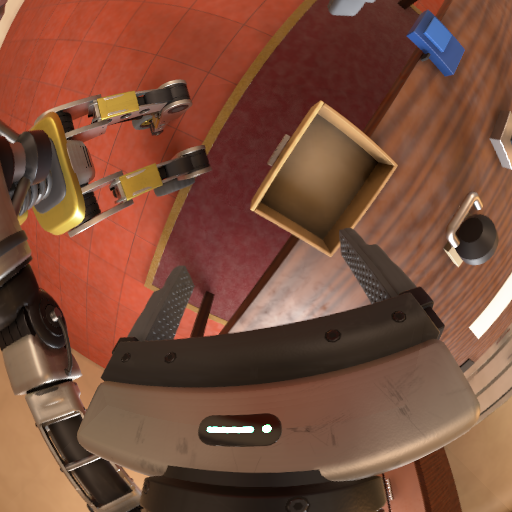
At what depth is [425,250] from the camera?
38.2cm

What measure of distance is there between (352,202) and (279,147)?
0.152 m

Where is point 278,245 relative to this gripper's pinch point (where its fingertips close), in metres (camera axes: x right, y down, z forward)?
(0.121, -0.061, 1.069)

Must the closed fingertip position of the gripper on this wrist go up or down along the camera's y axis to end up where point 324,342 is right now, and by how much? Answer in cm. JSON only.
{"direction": "down", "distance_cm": 2.1}

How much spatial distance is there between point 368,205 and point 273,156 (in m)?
0.154

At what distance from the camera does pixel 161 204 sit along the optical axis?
1.139 m

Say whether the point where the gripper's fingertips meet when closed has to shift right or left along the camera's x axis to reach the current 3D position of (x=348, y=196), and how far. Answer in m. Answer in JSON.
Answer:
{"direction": "right", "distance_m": 0.148}

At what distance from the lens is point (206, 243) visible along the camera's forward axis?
1.224 meters

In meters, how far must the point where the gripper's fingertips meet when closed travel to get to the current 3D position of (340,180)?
0.246

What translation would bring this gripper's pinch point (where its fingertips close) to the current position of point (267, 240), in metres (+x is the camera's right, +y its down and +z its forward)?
(0.059, -0.088, 1.056)

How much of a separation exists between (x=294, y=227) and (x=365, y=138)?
0.170 m

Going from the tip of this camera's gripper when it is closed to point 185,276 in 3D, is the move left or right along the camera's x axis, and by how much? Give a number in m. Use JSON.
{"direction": "left", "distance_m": 0.054}

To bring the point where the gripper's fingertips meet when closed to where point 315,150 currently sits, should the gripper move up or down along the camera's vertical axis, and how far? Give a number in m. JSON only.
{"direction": "up", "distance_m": 0.163}

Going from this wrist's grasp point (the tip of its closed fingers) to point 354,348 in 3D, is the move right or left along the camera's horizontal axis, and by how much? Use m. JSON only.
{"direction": "right", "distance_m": 0.021}

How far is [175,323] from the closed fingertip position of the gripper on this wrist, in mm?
72

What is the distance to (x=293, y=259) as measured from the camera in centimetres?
39.9

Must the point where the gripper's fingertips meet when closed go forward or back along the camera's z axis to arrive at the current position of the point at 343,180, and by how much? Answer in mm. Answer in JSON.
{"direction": "forward", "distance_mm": 168}

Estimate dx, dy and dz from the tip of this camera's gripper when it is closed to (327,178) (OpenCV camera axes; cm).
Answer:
(10.8, -12.5, 16.8)

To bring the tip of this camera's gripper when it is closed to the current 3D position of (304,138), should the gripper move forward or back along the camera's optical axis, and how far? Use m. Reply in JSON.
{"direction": "forward", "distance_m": 0.140}

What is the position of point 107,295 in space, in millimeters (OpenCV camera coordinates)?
(-1196, 318, 1476)
